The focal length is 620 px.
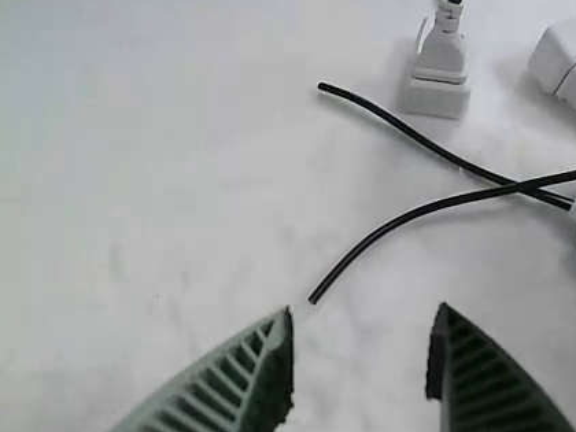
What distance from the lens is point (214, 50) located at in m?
0.28

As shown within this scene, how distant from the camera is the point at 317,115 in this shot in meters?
0.26

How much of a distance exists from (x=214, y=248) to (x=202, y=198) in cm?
2.3

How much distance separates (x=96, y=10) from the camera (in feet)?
0.96

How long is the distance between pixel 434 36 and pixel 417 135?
3.8cm

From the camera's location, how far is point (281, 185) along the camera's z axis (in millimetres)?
243

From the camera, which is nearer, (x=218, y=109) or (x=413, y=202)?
(x=413, y=202)

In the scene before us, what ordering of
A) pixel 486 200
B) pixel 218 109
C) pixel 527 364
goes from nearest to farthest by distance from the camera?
pixel 527 364
pixel 486 200
pixel 218 109

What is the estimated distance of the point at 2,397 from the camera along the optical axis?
217 mm

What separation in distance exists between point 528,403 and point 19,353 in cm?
18.2

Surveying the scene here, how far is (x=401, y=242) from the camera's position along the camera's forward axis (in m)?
0.23

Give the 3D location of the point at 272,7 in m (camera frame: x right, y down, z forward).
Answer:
(-0.007, -0.095, 0.284)

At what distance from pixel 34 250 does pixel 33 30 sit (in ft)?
0.36

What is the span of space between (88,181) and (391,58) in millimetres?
136

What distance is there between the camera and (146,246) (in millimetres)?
239

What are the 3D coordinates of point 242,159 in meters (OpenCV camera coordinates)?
(-0.018, -0.023, 0.251)

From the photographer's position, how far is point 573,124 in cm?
25.2

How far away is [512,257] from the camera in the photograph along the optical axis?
8.74 inches

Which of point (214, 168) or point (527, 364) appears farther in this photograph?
point (214, 168)

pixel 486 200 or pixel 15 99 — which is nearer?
pixel 486 200

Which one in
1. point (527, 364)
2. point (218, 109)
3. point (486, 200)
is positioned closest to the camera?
point (527, 364)

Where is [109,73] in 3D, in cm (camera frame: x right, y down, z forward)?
(-7.8, -6.2, 27.6)

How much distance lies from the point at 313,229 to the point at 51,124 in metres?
0.12
